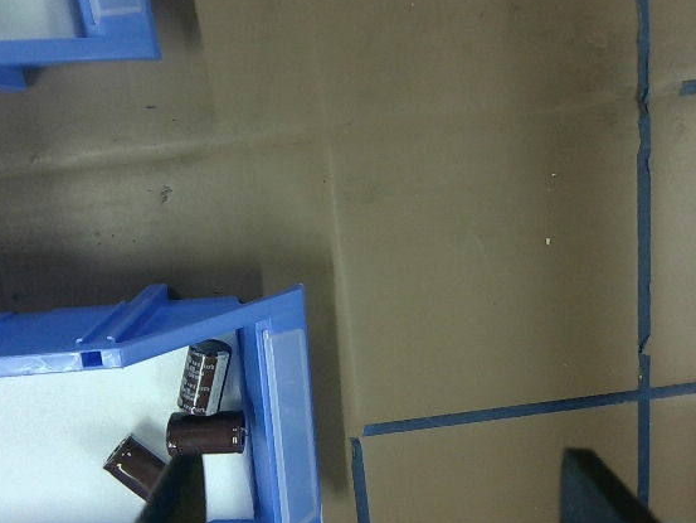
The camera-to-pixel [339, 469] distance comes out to 48.0 centimeters.
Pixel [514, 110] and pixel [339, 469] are 31.3 centimeters apart.
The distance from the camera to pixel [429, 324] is 45.6 centimeters.
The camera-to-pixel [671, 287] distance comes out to 46.0 centimeters.
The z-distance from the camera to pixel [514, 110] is 42.2 centimeters.
